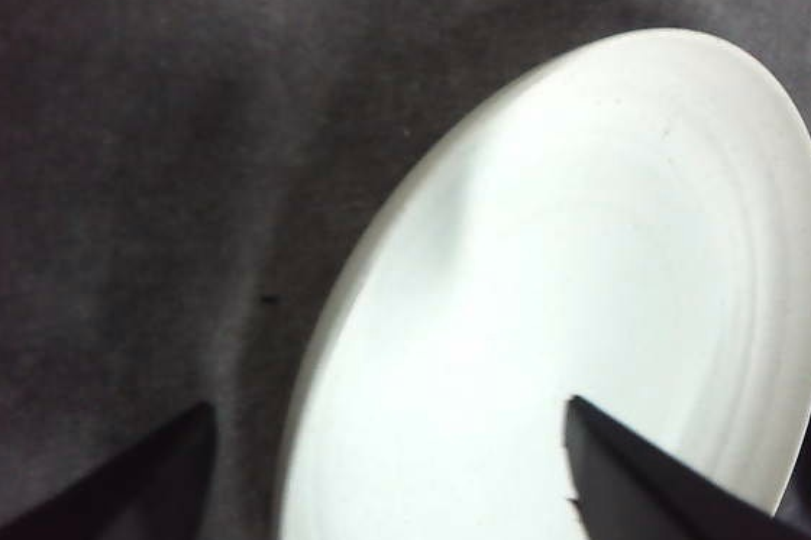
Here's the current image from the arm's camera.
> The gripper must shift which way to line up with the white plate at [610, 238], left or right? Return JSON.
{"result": "right"}
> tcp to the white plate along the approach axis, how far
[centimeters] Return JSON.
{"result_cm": 7.1}
